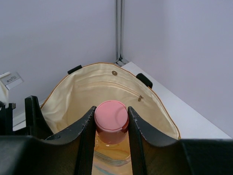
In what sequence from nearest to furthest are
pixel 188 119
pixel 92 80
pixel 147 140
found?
pixel 147 140 → pixel 92 80 → pixel 188 119

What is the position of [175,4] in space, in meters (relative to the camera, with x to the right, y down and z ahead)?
(0.178, -0.250, 0.437)

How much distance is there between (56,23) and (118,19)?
0.277m

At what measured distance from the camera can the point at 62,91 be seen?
303mm

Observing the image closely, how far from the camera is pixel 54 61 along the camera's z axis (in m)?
0.608

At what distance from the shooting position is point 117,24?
68.1cm

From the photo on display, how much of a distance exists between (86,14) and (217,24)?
441mm

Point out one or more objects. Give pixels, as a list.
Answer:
- orange-pink bottle (110, 147)

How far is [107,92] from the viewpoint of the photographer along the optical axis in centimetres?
37.4

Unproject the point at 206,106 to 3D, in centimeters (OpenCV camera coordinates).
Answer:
(33.0, 6.9, 53.0)

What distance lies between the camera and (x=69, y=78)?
31.0 centimetres

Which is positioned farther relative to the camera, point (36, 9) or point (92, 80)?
point (36, 9)

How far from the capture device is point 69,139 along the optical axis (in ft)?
0.233

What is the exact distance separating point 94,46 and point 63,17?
198 mm

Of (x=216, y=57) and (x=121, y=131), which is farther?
(x=216, y=57)

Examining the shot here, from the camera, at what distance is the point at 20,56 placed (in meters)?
0.512

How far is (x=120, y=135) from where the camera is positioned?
0.416 ft

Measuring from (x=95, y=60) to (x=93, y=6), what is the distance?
0.827ft
